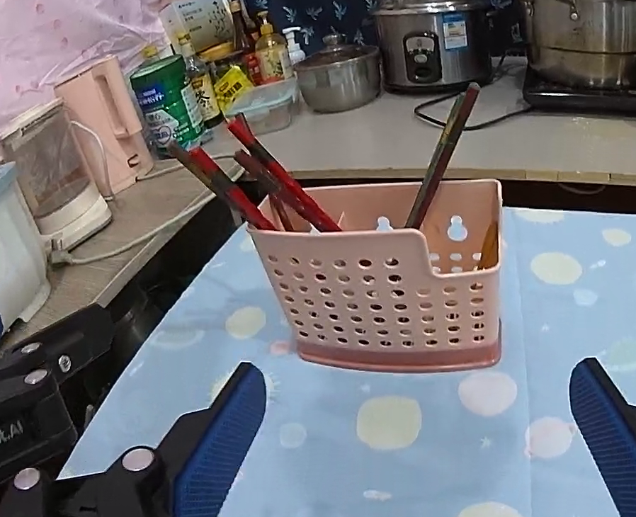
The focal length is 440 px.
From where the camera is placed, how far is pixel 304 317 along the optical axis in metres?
0.370

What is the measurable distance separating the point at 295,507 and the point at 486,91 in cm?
82.2

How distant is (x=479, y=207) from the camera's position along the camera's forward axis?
317mm

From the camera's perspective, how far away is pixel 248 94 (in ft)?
3.089

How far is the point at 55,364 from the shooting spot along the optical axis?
0.123 metres

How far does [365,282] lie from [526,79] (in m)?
0.601

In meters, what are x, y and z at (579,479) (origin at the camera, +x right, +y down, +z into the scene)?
(0.172, 0.157, 0.236)

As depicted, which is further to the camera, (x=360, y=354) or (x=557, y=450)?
(x=360, y=354)

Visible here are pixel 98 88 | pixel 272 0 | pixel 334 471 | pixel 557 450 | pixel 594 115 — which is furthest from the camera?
pixel 272 0

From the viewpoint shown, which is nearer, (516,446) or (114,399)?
(516,446)

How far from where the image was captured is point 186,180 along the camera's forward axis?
2.344ft

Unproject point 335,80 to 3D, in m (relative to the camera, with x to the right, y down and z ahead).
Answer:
(0.023, -0.358, 0.840)

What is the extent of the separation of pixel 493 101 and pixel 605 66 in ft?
0.759

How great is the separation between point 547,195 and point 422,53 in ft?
1.338

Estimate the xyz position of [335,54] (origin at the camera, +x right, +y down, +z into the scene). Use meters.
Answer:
(0.020, -0.419, 0.840)

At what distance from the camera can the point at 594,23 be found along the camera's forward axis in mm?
512

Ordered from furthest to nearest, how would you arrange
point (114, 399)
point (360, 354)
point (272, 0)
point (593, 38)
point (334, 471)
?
point (272, 0) → point (593, 38) → point (114, 399) → point (360, 354) → point (334, 471)

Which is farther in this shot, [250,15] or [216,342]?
[250,15]

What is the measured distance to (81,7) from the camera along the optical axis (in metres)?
0.730

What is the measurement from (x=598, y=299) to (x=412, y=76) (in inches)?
24.31

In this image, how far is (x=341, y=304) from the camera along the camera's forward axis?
34.0cm

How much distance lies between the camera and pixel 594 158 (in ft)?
1.636

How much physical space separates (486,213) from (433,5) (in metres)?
0.606
